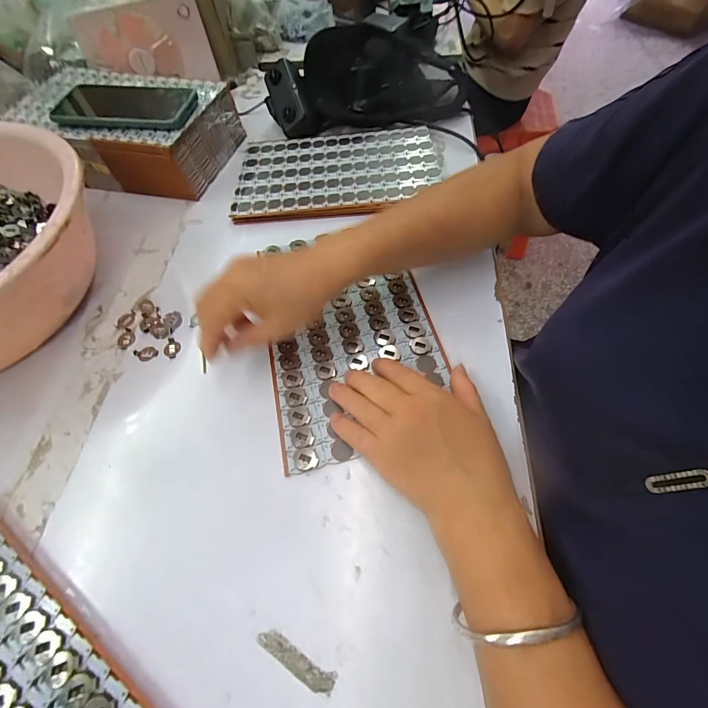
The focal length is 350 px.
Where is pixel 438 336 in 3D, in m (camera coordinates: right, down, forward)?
(0.083, -0.017, 0.336)

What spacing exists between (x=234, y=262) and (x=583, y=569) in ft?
0.998

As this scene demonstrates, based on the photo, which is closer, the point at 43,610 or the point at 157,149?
the point at 43,610

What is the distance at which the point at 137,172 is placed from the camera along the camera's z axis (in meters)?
0.442

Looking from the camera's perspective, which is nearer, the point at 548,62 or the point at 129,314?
the point at 129,314

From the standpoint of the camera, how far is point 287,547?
0.870 ft

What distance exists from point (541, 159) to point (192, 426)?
1.219 ft

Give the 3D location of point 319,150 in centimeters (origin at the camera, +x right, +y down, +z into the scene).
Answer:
(-4.6, -28.1, 47.8)

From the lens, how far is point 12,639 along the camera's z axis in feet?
0.817

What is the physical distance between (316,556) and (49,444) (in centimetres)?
25.5

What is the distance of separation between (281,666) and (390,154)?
1.729ft

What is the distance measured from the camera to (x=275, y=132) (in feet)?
1.773

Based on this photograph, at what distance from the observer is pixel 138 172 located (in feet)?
1.451

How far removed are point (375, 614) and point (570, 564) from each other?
0.420ft

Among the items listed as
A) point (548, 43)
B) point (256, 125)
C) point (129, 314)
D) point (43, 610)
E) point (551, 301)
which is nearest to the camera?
point (43, 610)

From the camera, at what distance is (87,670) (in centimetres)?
23.7

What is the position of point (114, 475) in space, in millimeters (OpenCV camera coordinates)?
(-194, 99, 303)

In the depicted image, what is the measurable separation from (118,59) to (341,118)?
0.342 metres

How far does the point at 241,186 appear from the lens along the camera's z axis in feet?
1.493

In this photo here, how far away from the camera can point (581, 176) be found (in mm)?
243

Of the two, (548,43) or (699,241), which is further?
(548,43)

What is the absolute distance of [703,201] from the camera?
17.0 cm

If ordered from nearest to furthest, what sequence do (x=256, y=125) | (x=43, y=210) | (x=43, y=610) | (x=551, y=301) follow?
(x=43, y=610)
(x=43, y=210)
(x=256, y=125)
(x=551, y=301)
